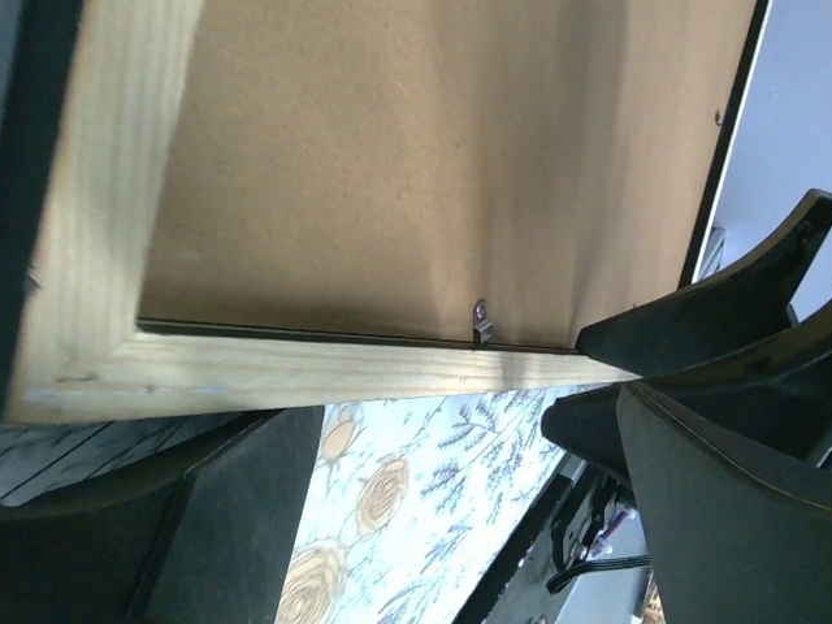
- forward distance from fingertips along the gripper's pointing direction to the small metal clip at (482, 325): 5.0 cm
